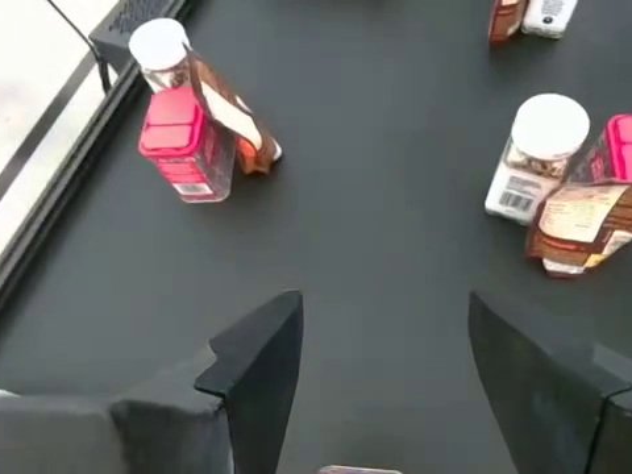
Compared with the jaws, the seasoning jar at x=549, y=129 is off to the right.
Right now, the brown packet at x=257, y=156 is 288 mm from the gripper tips.
The approach-axis offset between the TCP and the seasoning jar at x=549, y=129 is 186 mm.
